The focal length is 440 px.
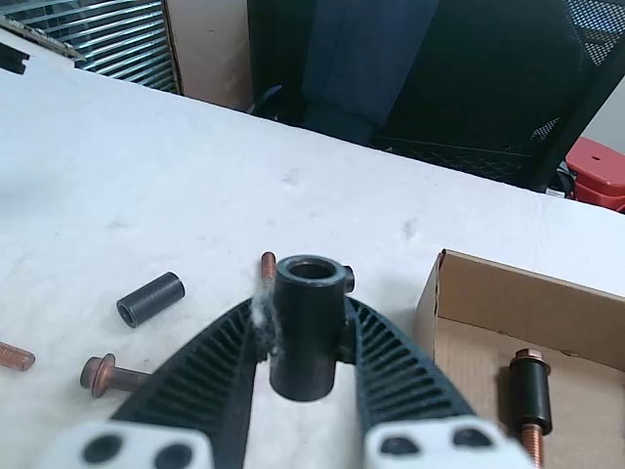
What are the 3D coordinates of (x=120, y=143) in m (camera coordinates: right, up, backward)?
(-0.187, 0.086, -0.412)

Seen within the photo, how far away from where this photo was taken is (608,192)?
1.330 metres

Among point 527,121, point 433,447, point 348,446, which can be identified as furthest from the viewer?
point 527,121

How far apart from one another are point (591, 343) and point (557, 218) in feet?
0.573

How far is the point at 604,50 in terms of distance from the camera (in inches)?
22.48

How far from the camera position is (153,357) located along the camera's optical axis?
0.235m

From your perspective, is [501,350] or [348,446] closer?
[348,446]

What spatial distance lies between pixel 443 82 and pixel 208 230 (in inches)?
17.98

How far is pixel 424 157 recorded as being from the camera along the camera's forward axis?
29.59 inches

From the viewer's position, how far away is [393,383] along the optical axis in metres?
0.094

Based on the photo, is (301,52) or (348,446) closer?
(348,446)

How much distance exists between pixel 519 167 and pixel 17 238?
0.731 metres

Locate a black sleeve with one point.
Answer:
(310, 293)

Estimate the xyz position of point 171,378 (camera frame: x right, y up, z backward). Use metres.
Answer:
(-0.032, -0.031, -0.095)

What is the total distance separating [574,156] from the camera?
4.493ft

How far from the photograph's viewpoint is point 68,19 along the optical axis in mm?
980

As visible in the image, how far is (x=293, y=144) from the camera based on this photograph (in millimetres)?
462

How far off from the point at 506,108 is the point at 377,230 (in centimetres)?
42.8
